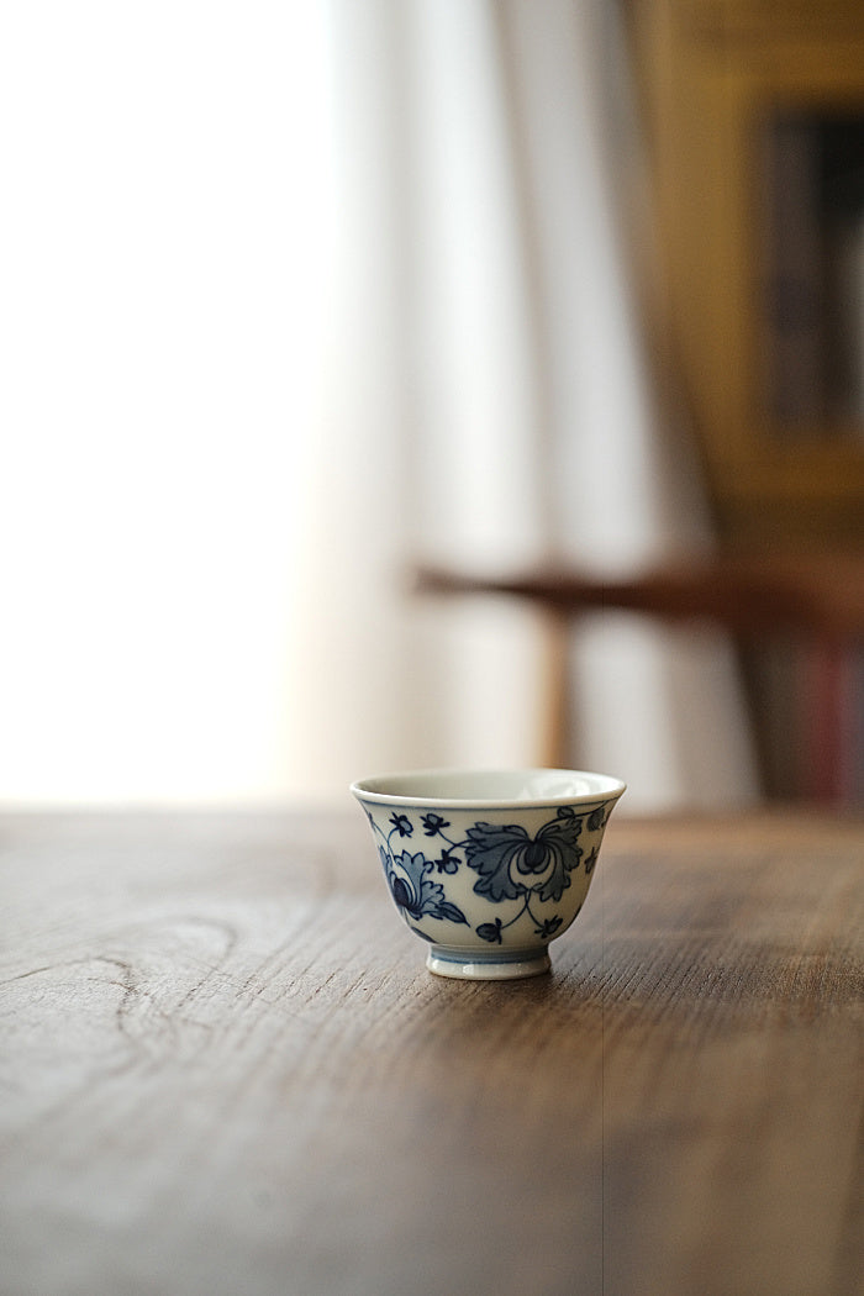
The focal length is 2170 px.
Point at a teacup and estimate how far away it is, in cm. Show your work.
Pixel: (489, 858)
Edges: (383, 863), (598, 855)
Size in pixels = √((598 − 383)² + (863 − 855)²) = 215 px
Actual size ≈ 5.6 cm
Depth = focal length × actual size / size in pixels = 2170 × 5.6 / 215 = 56.5 cm
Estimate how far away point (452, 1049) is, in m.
0.51
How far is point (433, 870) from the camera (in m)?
0.56
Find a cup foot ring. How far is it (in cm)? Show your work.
Pixel: (488, 963)
Edges: (426, 963), (551, 964)
Size in pixels = √((551 − 426)² + (964 − 963)²) = 125 px
Actual size ≈ 3.3 cm
Depth = focal length × actual size / size in pixels = 2170 × 3.3 / 125 = 57.3 cm
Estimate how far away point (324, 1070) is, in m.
0.50
